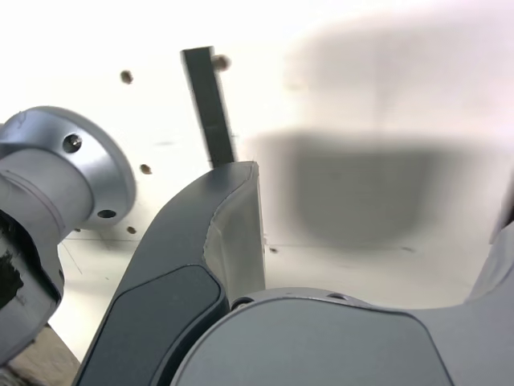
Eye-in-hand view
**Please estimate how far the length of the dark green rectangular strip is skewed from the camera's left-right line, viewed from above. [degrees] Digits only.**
80

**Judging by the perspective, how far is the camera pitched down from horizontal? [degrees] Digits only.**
55

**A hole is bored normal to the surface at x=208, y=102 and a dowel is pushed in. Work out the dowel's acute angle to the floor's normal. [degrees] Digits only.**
1

